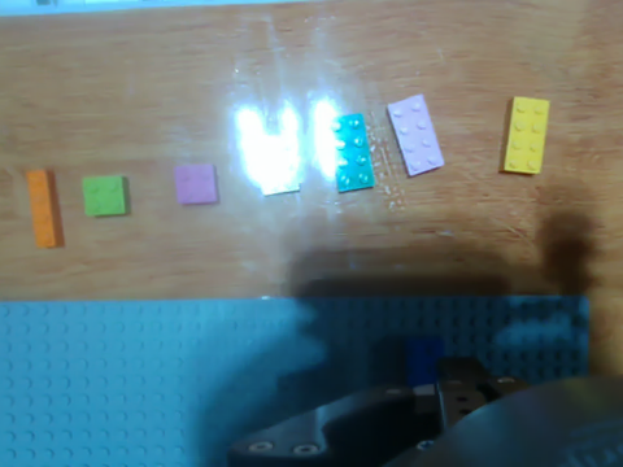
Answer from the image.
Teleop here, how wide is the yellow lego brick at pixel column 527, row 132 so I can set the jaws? Around 16 mm across.
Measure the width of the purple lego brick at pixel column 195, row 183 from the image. About 17 mm.
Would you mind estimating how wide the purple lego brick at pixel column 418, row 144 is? That'd be about 15 mm.
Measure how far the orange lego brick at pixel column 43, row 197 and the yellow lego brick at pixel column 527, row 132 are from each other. About 207 mm apart.
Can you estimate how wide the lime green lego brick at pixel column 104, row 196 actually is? Somewhere near 16 mm.
